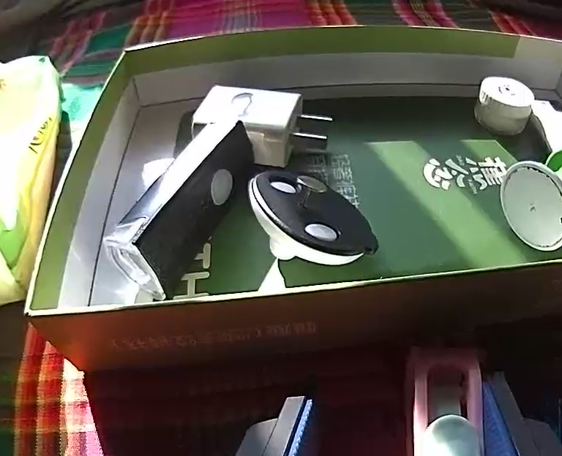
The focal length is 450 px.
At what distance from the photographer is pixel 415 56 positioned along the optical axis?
0.698 ft

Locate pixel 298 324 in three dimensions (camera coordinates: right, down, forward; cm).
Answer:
(0.4, 2.5, 11.8)

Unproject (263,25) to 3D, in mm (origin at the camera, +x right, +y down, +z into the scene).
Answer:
(-18, -139, 290)

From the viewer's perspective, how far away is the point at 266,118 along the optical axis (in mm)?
177

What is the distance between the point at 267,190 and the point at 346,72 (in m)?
0.105

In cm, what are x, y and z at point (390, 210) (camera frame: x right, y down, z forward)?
(4.1, -0.7, 16.8)

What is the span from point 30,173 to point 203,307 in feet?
0.362

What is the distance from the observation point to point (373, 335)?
0.419ft

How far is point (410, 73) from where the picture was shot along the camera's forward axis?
22.0 cm

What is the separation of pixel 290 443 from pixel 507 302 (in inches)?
3.05

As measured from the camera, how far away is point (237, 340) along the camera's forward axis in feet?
0.402

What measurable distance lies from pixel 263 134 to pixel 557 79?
0.178 meters

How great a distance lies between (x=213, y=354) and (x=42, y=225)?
3.87 inches

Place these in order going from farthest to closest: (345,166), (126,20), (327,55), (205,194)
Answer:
(126,20)
(327,55)
(345,166)
(205,194)

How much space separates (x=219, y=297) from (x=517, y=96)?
6.64 inches

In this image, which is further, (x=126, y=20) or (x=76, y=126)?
(x=126, y=20)

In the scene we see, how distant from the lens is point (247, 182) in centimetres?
17.8

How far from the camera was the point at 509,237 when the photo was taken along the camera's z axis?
156 mm

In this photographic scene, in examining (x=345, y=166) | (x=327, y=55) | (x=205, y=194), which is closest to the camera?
(x=205, y=194)

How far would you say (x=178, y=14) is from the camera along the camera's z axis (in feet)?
1.037

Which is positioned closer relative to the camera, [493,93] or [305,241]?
[305,241]

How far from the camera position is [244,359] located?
0.133 meters

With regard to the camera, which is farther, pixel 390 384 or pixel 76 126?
pixel 76 126
